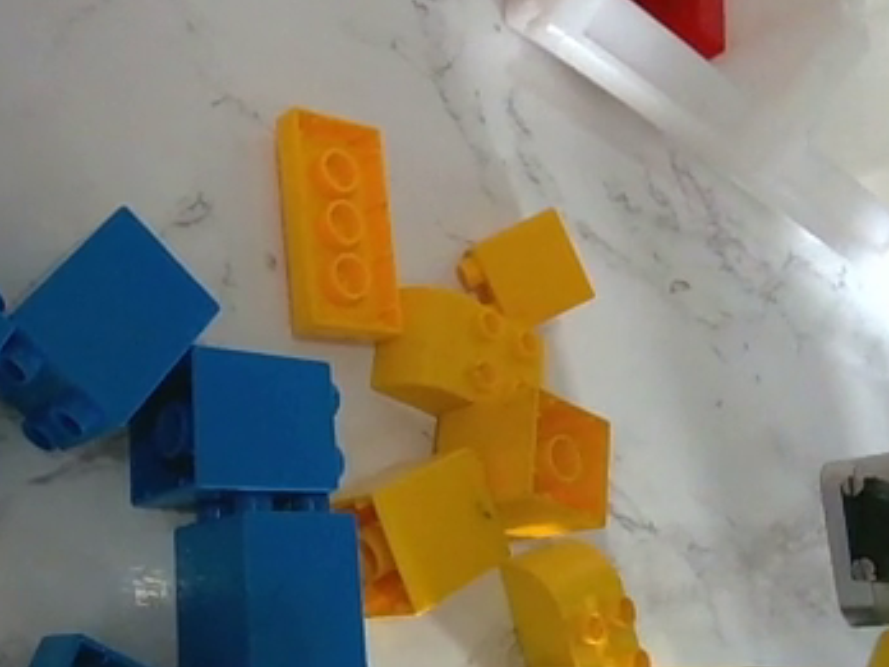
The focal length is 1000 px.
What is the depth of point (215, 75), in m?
0.282
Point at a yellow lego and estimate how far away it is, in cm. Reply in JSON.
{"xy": [330, 159], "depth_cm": 28.9}
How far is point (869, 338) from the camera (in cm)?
50.6
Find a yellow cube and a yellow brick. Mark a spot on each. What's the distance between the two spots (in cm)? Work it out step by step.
Yellow cube: at (427, 525), depth ≈ 24.9 cm
Yellow brick: at (461, 353), depth ≈ 28.9 cm
Offset across the image ≈ 4.5 cm
Depth offset = 28.9 − 24.9 = 4.0 cm
Straight-line distance = √(offset across the image² + depth offset²) = √(4.5² + 4.0²) = 6.0 cm
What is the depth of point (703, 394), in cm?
39.8
